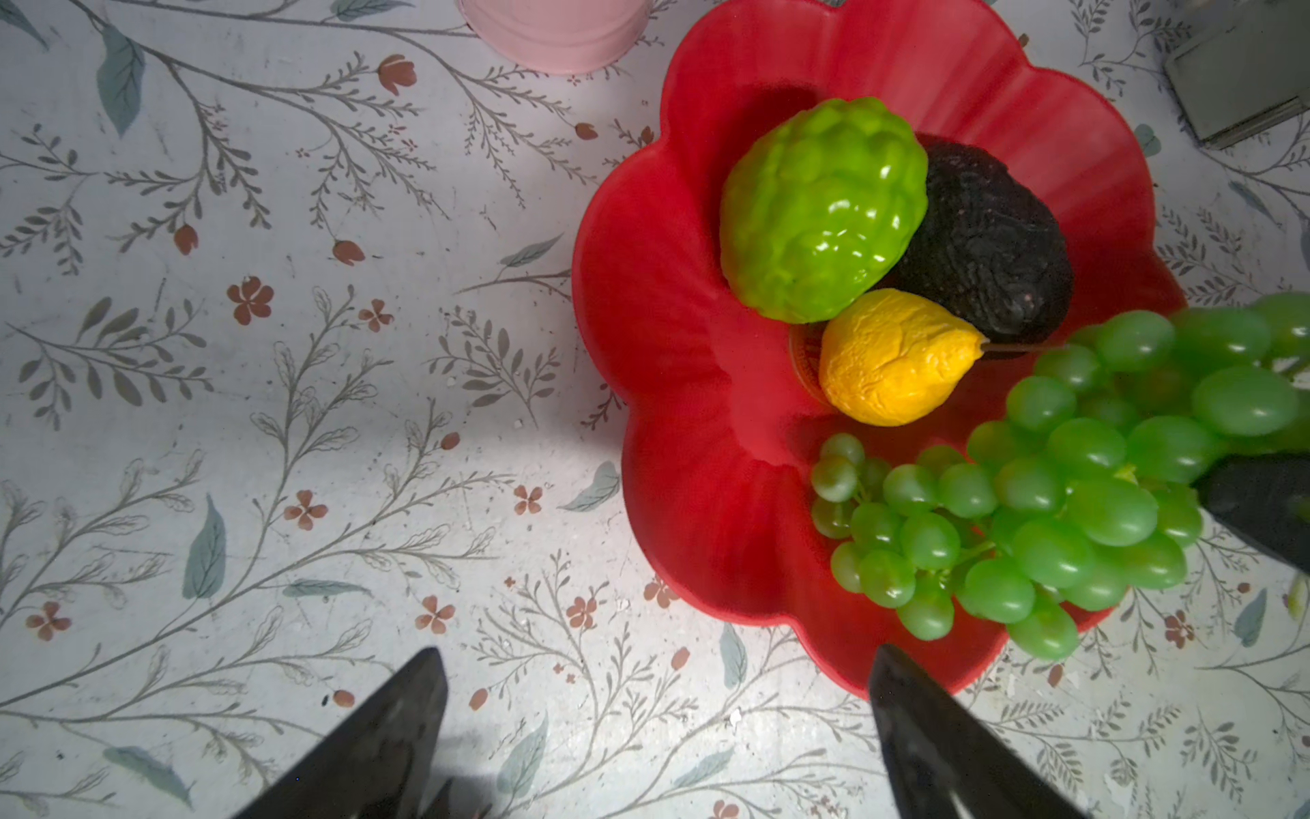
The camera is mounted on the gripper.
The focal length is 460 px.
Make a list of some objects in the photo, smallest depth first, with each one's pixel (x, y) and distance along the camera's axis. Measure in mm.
- black avocado: [985, 249], 176 mm
- red flower-shaped bowl: [724, 433], 203 mm

